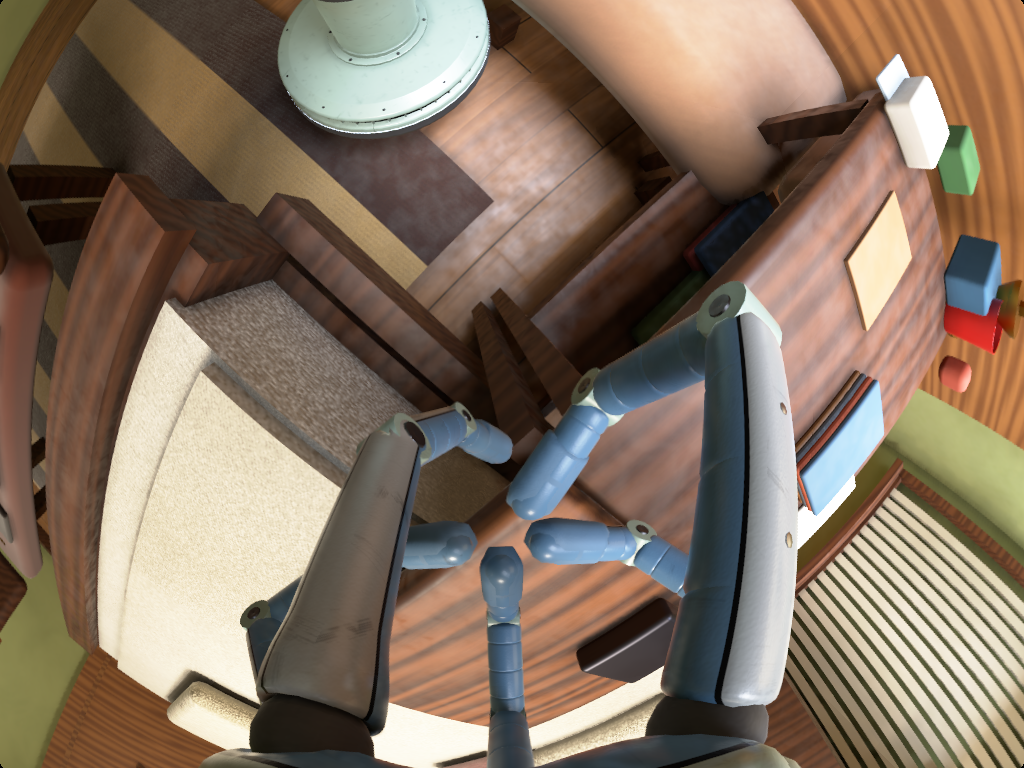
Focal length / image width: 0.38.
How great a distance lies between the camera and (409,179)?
81.6 centimetres

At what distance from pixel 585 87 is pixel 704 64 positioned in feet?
1.62

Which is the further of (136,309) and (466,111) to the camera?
(466,111)

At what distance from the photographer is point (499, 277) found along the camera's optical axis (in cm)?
96.7

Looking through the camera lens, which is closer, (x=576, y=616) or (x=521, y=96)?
(x=576, y=616)

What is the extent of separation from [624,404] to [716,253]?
0.61 metres

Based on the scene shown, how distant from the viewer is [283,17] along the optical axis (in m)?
0.58

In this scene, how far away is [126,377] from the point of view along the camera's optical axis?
333 mm

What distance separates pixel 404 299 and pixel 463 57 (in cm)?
49.1

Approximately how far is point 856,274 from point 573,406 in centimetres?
39.6

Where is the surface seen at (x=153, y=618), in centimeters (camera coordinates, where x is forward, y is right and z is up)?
(45.3, -77.2, -50.5)

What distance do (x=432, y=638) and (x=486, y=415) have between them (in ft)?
1.39

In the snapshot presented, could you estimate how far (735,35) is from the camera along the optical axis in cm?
38.2

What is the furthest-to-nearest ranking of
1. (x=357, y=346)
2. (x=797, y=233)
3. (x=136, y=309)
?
(x=357, y=346), (x=136, y=309), (x=797, y=233)

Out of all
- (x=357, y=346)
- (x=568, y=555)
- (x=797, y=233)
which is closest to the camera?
(x=568, y=555)

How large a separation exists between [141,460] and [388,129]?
729mm

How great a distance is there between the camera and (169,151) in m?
0.64

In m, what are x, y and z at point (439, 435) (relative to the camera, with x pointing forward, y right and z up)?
(0.106, -0.020, -0.014)

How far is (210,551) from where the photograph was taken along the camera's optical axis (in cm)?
40.2

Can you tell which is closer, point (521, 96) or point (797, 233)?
point (797, 233)

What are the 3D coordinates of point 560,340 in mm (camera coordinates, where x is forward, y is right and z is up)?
(646, 82, 74)

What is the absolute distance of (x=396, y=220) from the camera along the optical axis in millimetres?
849

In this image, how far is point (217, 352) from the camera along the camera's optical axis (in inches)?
13.57
